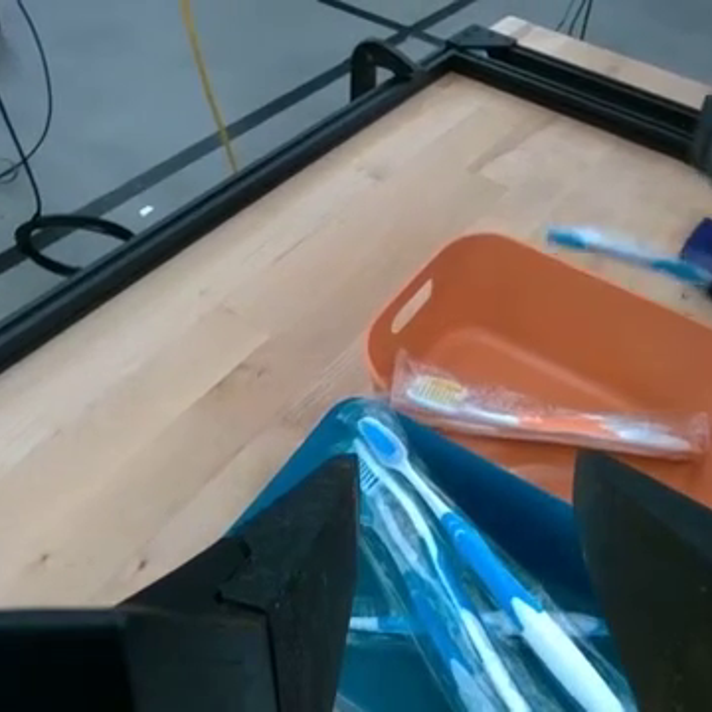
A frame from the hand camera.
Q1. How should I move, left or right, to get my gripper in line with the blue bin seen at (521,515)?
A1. right

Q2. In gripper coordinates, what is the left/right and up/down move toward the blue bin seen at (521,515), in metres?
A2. 0.046 m to the right and 0.122 m down

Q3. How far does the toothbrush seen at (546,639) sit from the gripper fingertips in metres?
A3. 0.172 m

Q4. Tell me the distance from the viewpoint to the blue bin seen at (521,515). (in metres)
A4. 0.315 m

